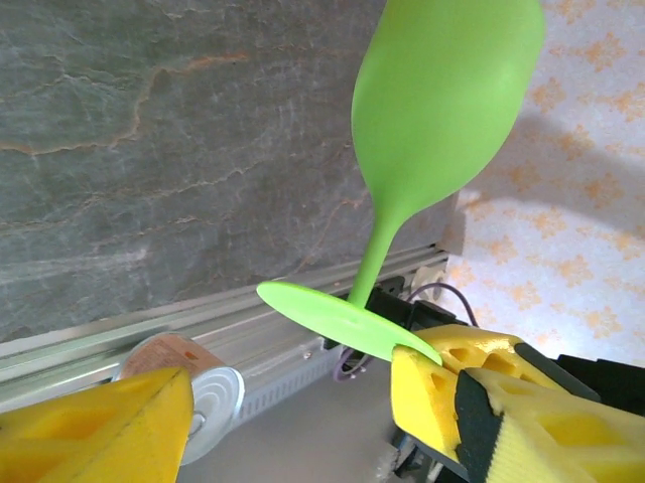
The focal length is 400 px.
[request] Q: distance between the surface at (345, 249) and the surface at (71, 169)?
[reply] 12.6 in
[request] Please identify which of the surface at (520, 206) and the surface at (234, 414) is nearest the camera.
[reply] The surface at (234, 414), by the look of it.
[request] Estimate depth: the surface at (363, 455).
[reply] Roughly 20.7 in.
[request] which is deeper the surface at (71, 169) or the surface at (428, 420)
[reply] My answer is the surface at (71, 169).
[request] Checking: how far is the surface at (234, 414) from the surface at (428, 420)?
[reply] Roughly 8.6 in.
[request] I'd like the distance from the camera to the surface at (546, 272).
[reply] It's about 28.4 in away.
